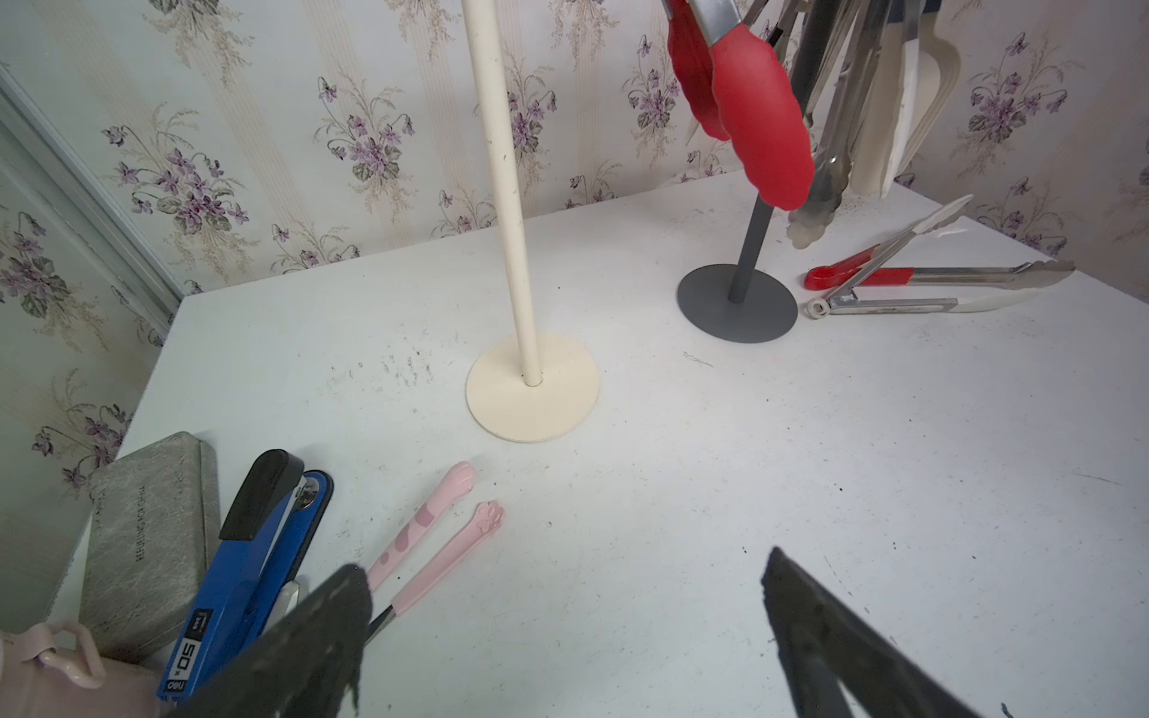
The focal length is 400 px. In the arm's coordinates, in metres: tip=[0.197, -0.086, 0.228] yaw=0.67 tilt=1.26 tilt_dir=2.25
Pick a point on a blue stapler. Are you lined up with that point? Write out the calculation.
Blue stapler: pixel (277, 510)
Spot straight below the gripper: (583, 708)
Error right in the image: about -0.225 m
Error up in the image: about 0.106 m
Image right, in the arm's axes = (cos(yaw), sin(yaw)) = (cos(0.67), sin(0.67)) = (0.784, 0.621)
Image up, in the arm's axes = (-sin(yaw), cos(yaw)) = (-0.621, 0.784)
Move = error right * image right + error up * image up = -0.225 * (0.784, 0.621) + 0.106 * (-0.621, 0.784) = (-0.242, -0.057) m
New position = tip + move = (0.197, -0.086) + (-0.242, -0.057) = (-0.045, -0.143) m
Distance to move = sqrt((-0.242)^2 + (-0.057)^2) = 0.249 m
Lined up (within 0.02 m)? 0.249 >= 0.02, so no
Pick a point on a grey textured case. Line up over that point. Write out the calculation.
Grey textured case: pixel (153, 544)
Spot straight below the gripper: (583, 708)
Error right in the image: about -0.311 m
Error up in the image: about 0.086 m
Image right, in the arm's axes = (cos(yaw), sin(yaw)) = (cos(0.67), sin(0.67)) = (0.784, 0.621)
Image up, in the arm's axes = (-sin(yaw), cos(yaw)) = (-0.621, 0.784)
Move = error right * image right + error up * image up = -0.311 * (0.784, 0.621) + 0.086 * (-0.621, 0.784) = (-0.297, -0.126) m
New position = tip + move = (0.197, -0.086) + (-0.297, -0.126) = (-0.100, -0.212) m
Distance to move = sqrt((-0.297)^2 + (-0.126)^2) = 0.323 m
Lined up already (within 0.02 m)? 0.323 >= 0.02, so no
